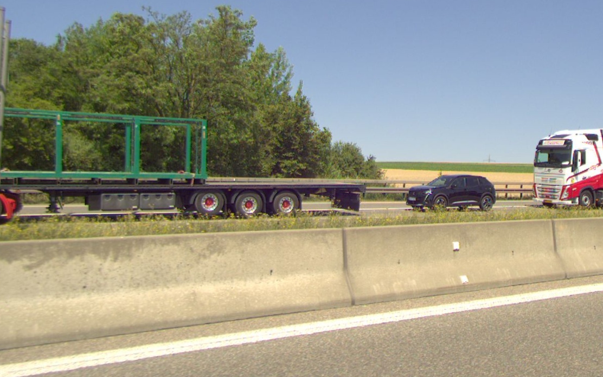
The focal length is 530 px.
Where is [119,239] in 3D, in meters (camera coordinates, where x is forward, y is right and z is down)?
(5.26, -1.68, 0.45)

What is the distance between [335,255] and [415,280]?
104 cm

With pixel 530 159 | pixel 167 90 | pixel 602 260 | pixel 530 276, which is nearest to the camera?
pixel 530 276

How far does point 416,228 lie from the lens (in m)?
6.59

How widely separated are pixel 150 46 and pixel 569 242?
110 feet

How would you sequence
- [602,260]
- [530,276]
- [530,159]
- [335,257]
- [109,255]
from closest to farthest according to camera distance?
[109,255] < [335,257] < [530,276] < [602,260] < [530,159]

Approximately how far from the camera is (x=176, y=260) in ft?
17.6

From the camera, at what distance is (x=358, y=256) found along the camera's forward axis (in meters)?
6.19

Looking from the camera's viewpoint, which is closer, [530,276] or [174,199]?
[530,276]

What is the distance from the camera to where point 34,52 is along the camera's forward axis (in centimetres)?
3954

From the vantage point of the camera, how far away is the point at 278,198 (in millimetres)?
18574

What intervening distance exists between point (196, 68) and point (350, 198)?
1760cm

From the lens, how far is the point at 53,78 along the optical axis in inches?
1432

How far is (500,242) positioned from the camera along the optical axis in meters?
7.08

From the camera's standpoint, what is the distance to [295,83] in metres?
45.2

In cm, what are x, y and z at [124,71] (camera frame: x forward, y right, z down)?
(3210, -1003, -651)

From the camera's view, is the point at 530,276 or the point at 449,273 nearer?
the point at 449,273

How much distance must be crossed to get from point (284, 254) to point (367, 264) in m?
1.03

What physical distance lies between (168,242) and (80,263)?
29.8 inches

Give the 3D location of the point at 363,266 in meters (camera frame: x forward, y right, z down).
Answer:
(6.22, 0.73, 0.88)

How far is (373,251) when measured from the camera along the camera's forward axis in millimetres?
6281

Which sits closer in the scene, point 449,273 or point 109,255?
point 109,255

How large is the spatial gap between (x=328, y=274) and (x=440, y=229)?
171cm
